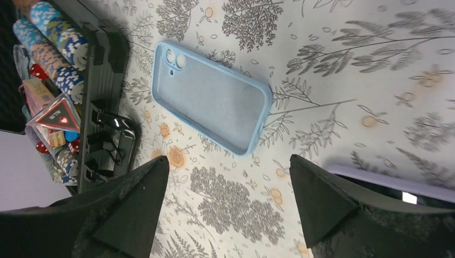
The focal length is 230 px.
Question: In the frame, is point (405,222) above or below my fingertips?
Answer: below

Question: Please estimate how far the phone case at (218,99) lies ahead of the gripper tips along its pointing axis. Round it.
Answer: 4 inches

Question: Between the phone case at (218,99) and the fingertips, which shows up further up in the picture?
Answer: the phone case at (218,99)

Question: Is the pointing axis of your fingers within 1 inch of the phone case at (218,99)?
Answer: no

